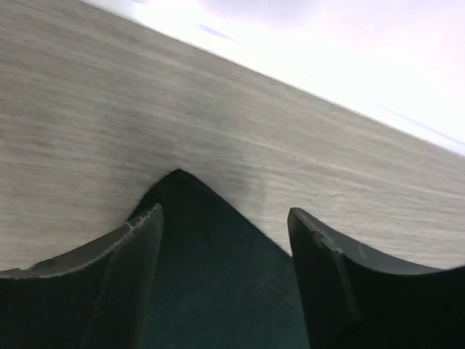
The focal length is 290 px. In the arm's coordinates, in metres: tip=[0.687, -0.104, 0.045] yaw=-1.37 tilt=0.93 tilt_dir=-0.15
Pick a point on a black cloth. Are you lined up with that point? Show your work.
Black cloth: at (211, 247)
Where the gripper would land if lowered straight down: (212, 206)
Gap right in the image ~ -0.001 m
Gap up in the image ~ -0.024 m
Image right, in the arm's axes = (cos(yaw), sin(yaw)) = (cos(-1.37), sin(-1.37)) = (0.199, -0.980)
Image up, in the arm's axes = (-sin(yaw), cos(yaw)) = (0.980, 0.199)
Move = gap right * image right + gap up * image up = -0.001 * (0.199, -0.980) + (-0.024) * (0.980, 0.199) = (-0.024, -0.004) m
New position = tip + move = (0.687, -0.104) + (-0.024, -0.004) = (0.663, -0.108) m
Distance to move = sqrt((-0.024)**2 + (-0.004)**2) = 0.024 m
Lined up (within 0.02 m)? 0.024 >= 0.02, so no
